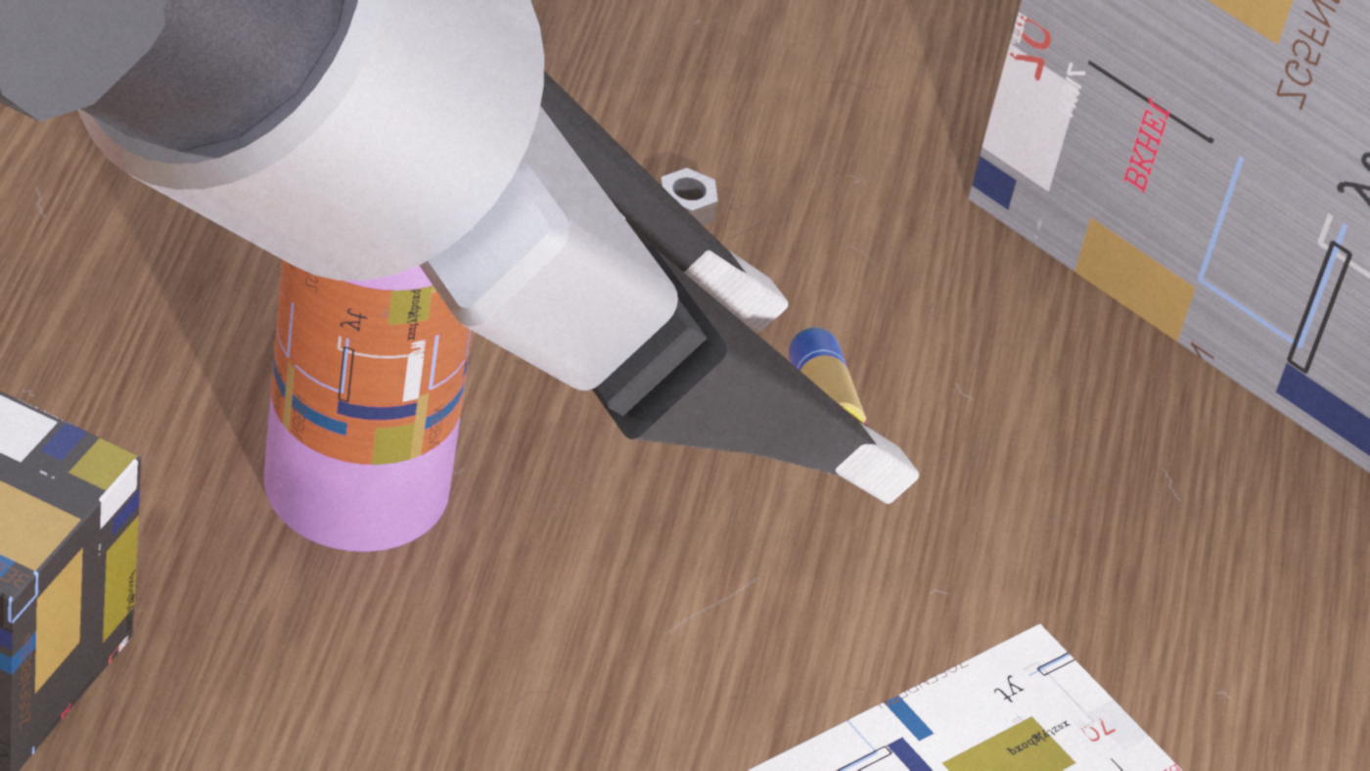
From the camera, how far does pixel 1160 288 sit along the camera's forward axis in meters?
1.228

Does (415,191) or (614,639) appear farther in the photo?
(614,639)

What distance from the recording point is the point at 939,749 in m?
1.087

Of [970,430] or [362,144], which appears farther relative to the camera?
[970,430]

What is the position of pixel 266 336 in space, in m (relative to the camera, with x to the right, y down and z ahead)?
(-0.140, -0.017, 1.173)

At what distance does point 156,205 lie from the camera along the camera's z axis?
3.970 ft

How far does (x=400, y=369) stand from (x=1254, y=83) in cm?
30.6

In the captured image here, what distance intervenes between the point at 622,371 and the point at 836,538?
570 millimetres

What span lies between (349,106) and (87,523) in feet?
1.660

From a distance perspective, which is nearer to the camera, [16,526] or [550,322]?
[550,322]

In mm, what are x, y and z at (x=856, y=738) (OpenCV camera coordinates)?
(53, 109, 1086)

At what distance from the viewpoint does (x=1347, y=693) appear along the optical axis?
1.129 meters

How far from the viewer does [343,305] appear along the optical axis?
1.037 m

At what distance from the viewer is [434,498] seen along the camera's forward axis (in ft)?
3.651

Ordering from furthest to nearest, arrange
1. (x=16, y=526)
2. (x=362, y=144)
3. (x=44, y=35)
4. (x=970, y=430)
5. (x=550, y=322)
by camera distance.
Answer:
(x=970, y=430) → (x=16, y=526) → (x=550, y=322) → (x=362, y=144) → (x=44, y=35)

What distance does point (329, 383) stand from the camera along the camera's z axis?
106.1 centimetres

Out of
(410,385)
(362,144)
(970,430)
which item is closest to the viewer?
(362,144)

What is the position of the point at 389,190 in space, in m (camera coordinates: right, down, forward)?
(-0.045, -0.030, 0.533)

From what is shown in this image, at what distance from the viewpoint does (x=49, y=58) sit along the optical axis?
46.0 centimetres

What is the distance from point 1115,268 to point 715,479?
180mm

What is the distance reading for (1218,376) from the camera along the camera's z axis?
1.227 metres

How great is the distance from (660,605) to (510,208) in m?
0.571

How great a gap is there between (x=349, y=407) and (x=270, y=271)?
0.143m
